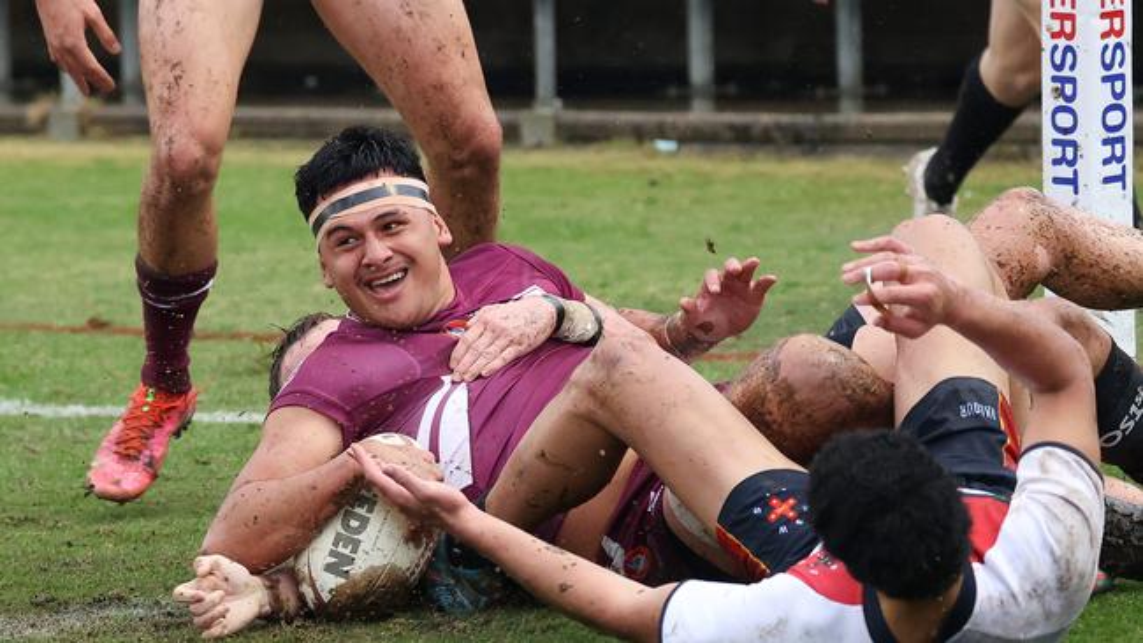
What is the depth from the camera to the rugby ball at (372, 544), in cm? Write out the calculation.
Opposite edges: (406, 514), (316, 616)
True size across the line of sight ≈ 28.2 cm
Apparent size = √((406 − 316)² + (616 − 514)²) = 136 px
Focal length ≈ 4380 px
Depth = focal length × true size / apparent size = 4380 × 28.2 / 136 = 908.2 cm
